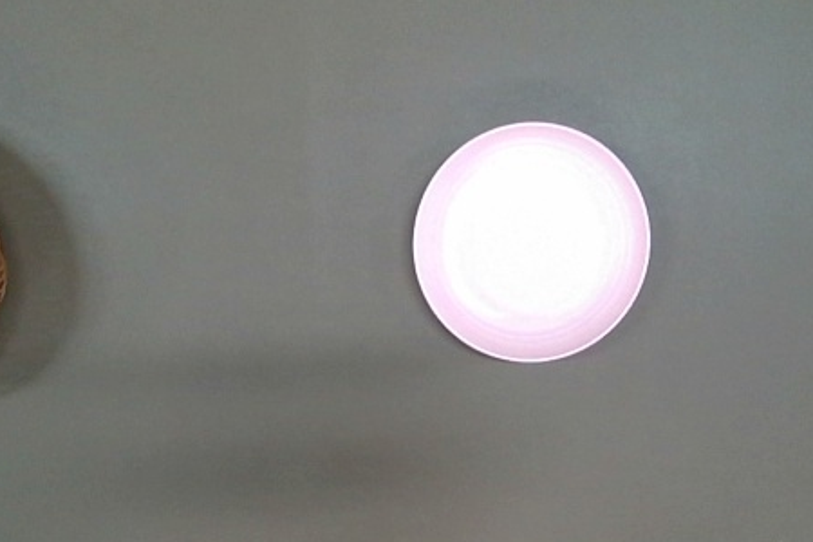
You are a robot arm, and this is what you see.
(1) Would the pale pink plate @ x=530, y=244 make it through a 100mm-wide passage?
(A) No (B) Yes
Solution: (A)
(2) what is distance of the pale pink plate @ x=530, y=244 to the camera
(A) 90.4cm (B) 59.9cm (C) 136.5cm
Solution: (B)
